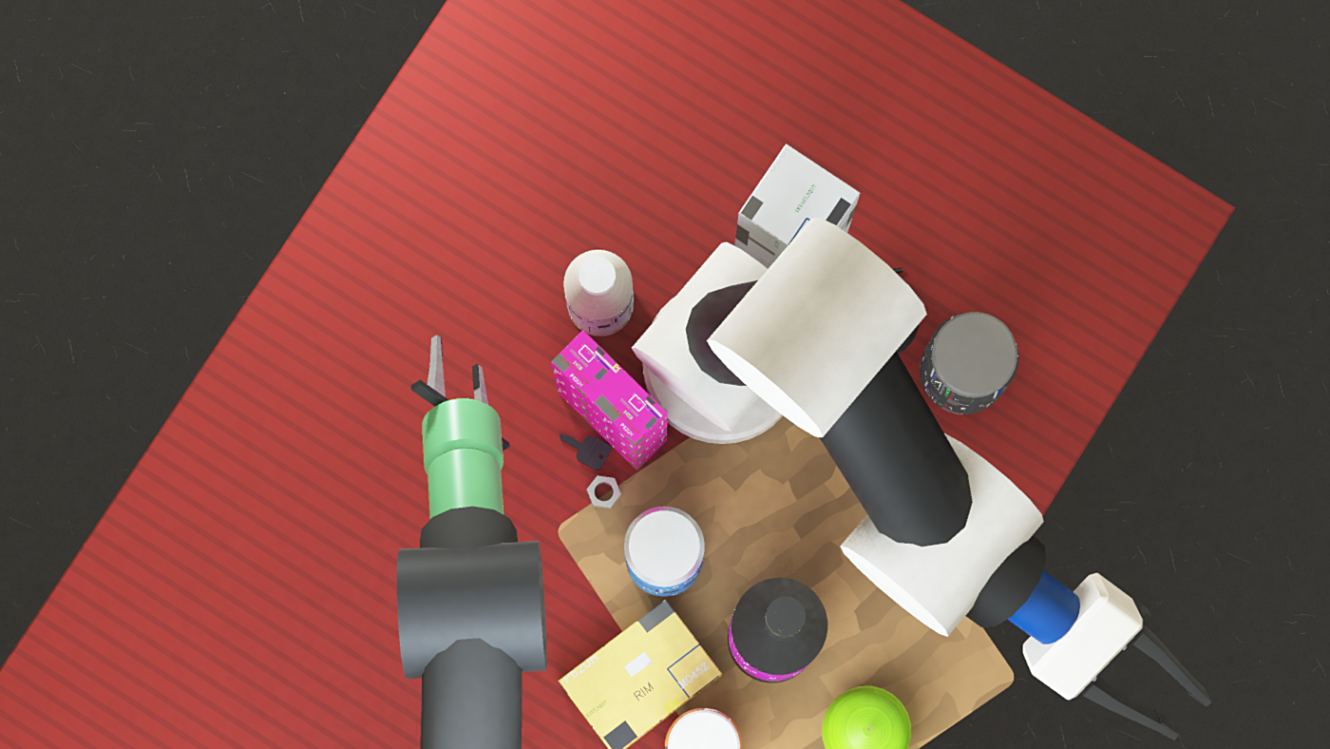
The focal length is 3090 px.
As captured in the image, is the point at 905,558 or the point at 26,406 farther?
the point at 26,406

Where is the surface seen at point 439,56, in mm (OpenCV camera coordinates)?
(-198, -279, 2708)

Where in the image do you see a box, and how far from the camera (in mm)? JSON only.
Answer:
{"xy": [610, 400], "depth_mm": 2474}

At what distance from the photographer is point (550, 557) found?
104.18 inches

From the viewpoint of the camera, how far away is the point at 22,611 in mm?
3457

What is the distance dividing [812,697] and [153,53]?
132.8cm

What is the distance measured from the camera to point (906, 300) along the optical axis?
6.961 feet

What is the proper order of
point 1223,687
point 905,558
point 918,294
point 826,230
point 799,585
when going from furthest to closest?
point 1223,687 → point 918,294 → point 799,585 → point 905,558 → point 826,230

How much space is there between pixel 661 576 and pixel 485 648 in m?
0.260

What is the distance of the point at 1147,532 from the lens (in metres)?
3.470

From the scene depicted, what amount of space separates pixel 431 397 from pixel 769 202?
1.036ft

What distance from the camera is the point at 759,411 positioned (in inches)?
103.49

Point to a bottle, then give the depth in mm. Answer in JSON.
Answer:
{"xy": [777, 629], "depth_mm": 2337}

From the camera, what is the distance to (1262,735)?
11.282 feet

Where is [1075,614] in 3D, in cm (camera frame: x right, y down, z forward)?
(31.3, 18.3, 234.9)

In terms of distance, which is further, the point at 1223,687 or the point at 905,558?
the point at 1223,687

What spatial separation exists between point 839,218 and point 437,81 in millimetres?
423

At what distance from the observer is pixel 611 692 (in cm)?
258.4

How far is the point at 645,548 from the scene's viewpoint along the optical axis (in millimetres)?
2525
